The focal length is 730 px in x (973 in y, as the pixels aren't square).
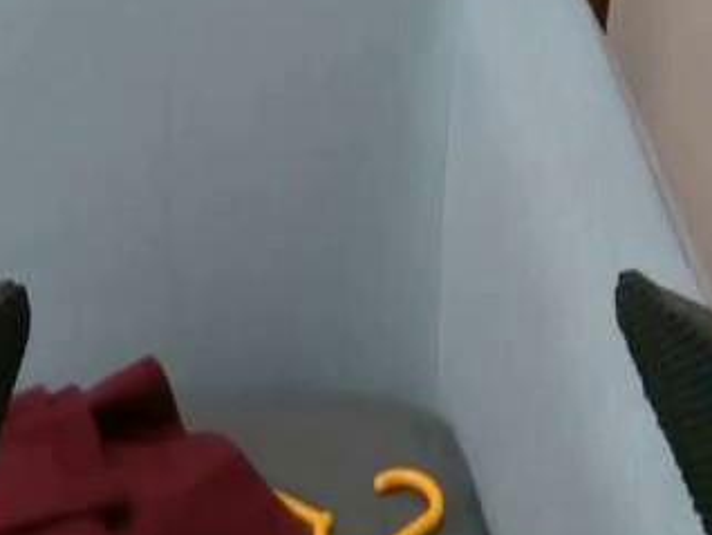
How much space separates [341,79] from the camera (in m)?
0.707

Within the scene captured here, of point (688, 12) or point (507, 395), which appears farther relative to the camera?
point (688, 12)

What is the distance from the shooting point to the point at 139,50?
2.238 ft

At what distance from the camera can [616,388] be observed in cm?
41.2

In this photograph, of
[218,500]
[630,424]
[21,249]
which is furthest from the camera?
[21,249]

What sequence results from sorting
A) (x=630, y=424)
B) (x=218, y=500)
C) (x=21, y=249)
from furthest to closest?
(x=21, y=249) > (x=218, y=500) > (x=630, y=424)

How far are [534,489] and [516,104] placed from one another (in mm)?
229

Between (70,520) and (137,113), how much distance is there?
333 mm

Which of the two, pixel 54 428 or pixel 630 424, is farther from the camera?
pixel 54 428

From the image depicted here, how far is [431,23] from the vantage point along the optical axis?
0.705m

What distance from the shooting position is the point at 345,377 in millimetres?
778

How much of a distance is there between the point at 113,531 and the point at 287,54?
37.4 centimetres

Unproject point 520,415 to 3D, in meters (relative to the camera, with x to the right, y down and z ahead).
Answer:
(0.115, 0.079, 0.535)

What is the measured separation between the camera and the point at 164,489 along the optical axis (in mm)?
513

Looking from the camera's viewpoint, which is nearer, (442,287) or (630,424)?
(630,424)

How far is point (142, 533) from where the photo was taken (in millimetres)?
484

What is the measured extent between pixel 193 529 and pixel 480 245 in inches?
11.75

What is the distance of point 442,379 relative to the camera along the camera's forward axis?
2.439ft

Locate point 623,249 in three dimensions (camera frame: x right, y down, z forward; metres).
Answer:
(0.157, -0.007, 0.459)

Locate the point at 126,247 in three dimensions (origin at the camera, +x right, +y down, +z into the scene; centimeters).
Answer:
(-23.6, -1.6, 72.2)

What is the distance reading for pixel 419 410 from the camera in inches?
28.87

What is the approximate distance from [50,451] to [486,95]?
0.414m

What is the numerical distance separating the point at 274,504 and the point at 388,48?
1.130 feet
